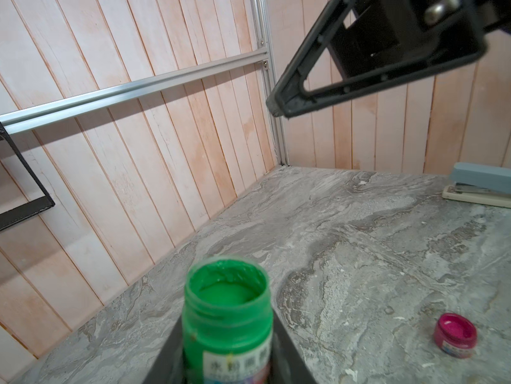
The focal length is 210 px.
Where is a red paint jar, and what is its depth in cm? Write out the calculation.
Position in the image: (454, 335)
Opposite edges: (449, 353), (462, 316)
Apparent span = √((462 - 449)² + (353 - 316)²) = 39 px
True span ≈ 4.2 cm
Distance = focal length × true span / apparent span = 210 × 4.2 / 39 = 22.6 cm
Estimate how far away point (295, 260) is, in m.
0.422
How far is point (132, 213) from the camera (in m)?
0.509
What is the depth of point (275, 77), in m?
0.725
